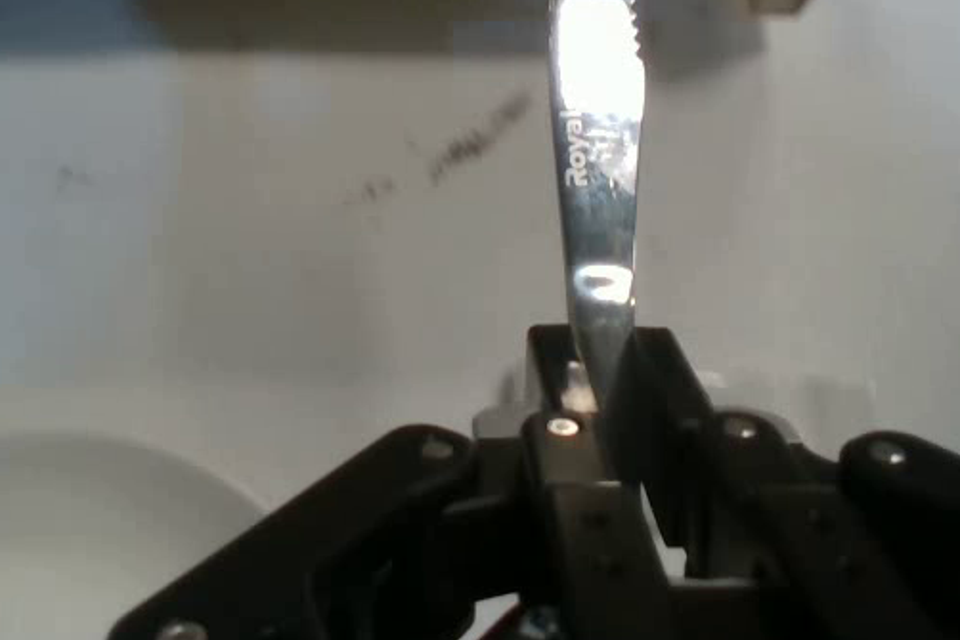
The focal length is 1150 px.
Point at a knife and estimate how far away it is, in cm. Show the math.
Location: (593, 33)
Edges: (552, 78), (644, 75)
Size in the image = √((644 - 552)² + (78 - 75)²) = 92 px
Actual size ≈ 1.4 cm
Depth = focal length × actual size / size in the image = 1150 × 1.4 / 92 = 17.5 cm
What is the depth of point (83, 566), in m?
0.316
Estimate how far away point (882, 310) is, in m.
0.365
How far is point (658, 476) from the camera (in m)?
0.154
